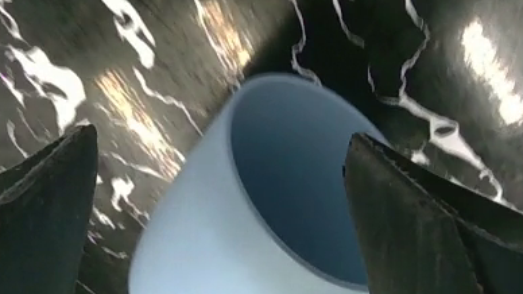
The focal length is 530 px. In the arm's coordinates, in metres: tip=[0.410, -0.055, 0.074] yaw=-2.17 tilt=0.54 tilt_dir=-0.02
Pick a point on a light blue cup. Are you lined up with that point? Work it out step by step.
Light blue cup: at (248, 255)
Spot straight below the gripper: (268, 58)
Offset right in the picture ≈ 0.014 m, ignoring height (the point only appears left of the landing spot because of the viewpoint)
Offset up in the picture ≈ -0.024 m
Picture right, in the arm's axes = (cos(yaw), sin(yaw)) = (cos(-2.17), sin(-2.17)) = (-0.564, -0.826)
Picture up, in the arm's axes = (-sin(yaw), cos(yaw)) = (0.826, -0.564)
Move = offset right × picture right + offset up × picture up = 0.014 × (-0.564, -0.826) + (-0.024) × (0.826, -0.564) = (-0.028, 0.002) m
Target = tip + move = (0.410, -0.055) + (-0.028, 0.002) = (0.382, -0.053) m
Length of the move = √((-0.028)² + 0.002²) = 0.028 m
Lined up (within 0.02 m)? 0.028 ≥ 0.02, so no
